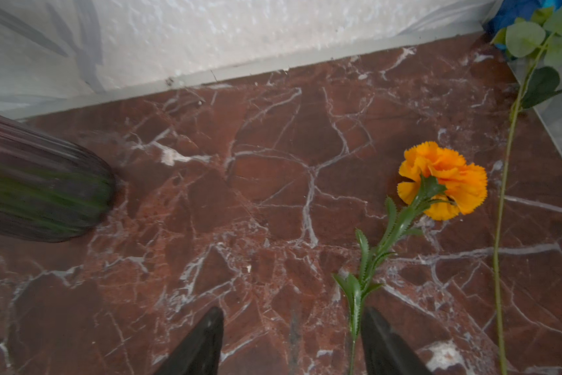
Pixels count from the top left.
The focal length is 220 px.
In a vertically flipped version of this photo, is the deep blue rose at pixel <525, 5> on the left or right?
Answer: right
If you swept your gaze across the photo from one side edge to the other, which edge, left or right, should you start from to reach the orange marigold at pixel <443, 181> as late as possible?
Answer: left
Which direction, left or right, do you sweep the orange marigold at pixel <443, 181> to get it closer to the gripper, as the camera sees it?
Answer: left
